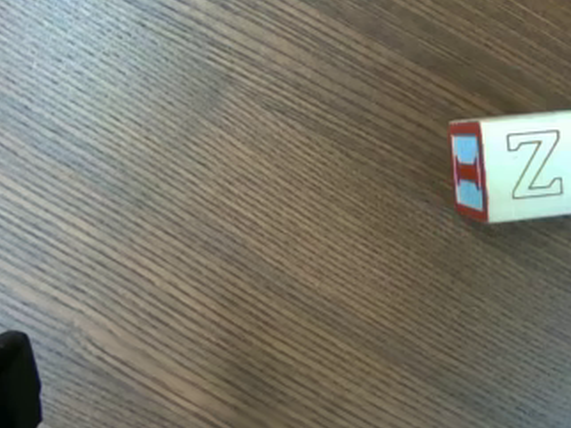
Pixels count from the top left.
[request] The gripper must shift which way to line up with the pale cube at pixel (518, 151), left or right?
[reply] Right, no doubt.
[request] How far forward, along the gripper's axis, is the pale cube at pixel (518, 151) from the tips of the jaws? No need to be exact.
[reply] It's 3 in.
